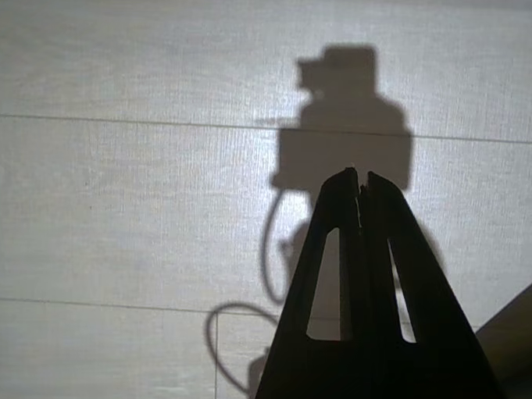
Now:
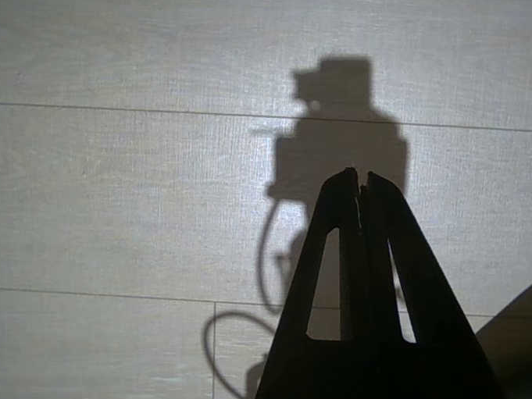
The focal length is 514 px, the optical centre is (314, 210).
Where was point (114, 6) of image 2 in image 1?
[115, 18]
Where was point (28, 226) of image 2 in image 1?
[30, 237]
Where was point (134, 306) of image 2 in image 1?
[136, 316]
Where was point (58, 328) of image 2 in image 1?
[60, 338]
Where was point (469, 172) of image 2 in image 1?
[471, 185]
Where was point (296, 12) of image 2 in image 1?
[298, 24]
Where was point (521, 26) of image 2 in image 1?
[524, 38]
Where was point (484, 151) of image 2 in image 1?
[486, 164]
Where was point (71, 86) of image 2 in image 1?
[73, 98]
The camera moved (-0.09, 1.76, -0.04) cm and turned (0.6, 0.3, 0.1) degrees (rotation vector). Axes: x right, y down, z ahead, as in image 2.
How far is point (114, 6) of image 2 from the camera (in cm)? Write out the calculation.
In image 1: (115, 18)
Lens distortion: small
Without the rotation = (115, 18) rotated by (-0.6, -0.3, -0.1) degrees = (112, 24)
Parallax in y = 24 − 6 = 18 px
Pixels from centre = 24 − 210 = -186 px
Depth = (focal length × move down − pixels from centre × move ahead) / parallax = (514 × 1.76 − (-186) × (-0.04)) / 18 = (904.64 − 7.44) / 18 = 897.2 / 18 = 49.8 cm
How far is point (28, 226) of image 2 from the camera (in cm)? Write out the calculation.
In image 1: (30, 237)
Lens distortion: small
Without the rotation = (30, 237) rotated by (-0.6, -0.3, -0.1) degrees = (26, 243)
Parallax in y = 243 − 226 = 17 px
Pixels from centre = 243 − 210 = 33 px
Depth = (focal length × move down − pixels from centre × move ahead) / parallax = (514 × 1.76 − 33 × (-0.04)) / 17 = (904.64 − (-1.32)) / 17 = 905.96 / 17 = 53.3 cm
